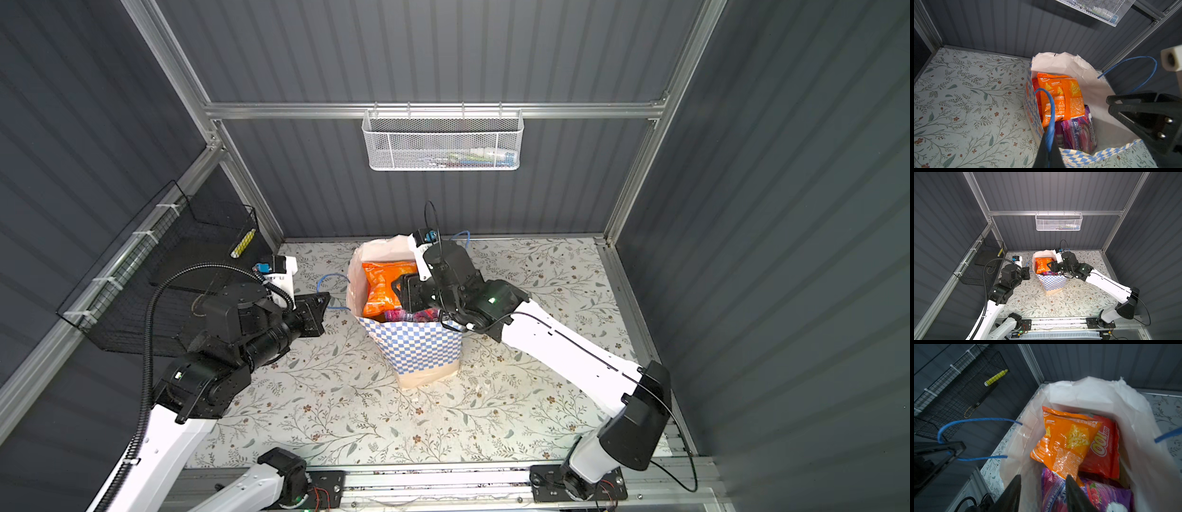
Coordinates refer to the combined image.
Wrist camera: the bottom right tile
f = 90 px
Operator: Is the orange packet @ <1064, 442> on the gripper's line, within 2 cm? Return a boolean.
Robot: False
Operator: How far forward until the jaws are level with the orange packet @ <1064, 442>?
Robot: Around 8.5 cm
